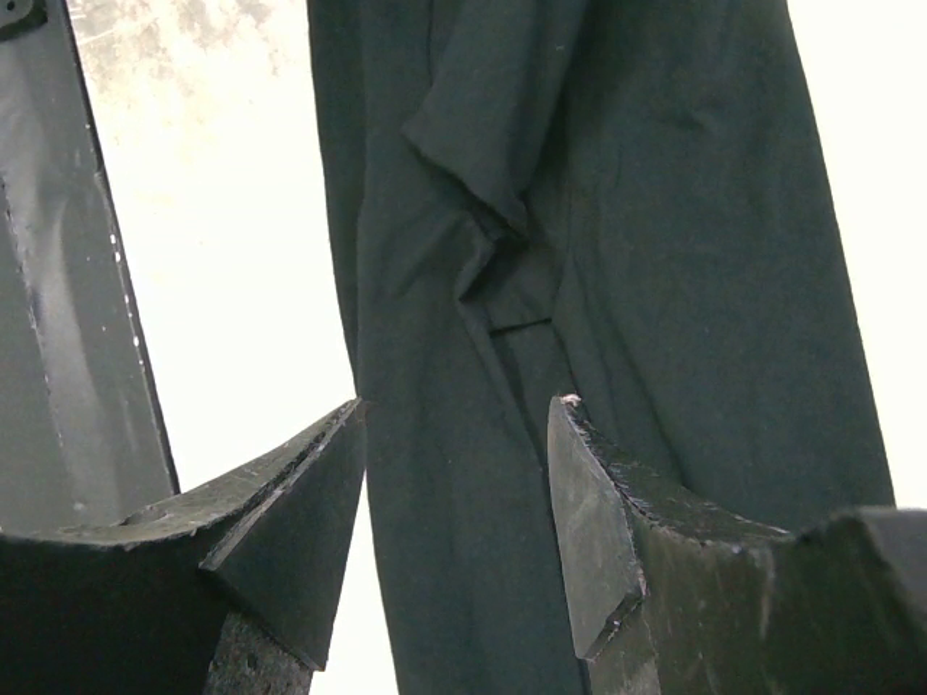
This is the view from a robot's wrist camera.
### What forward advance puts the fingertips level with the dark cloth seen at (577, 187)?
That'd be 0.162 m.

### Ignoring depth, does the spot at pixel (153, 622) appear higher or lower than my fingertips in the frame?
In the frame, the spot at pixel (153, 622) appears lower than the fingertips.

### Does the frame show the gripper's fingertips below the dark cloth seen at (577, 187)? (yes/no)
Yes.

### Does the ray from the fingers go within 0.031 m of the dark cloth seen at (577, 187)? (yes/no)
No.

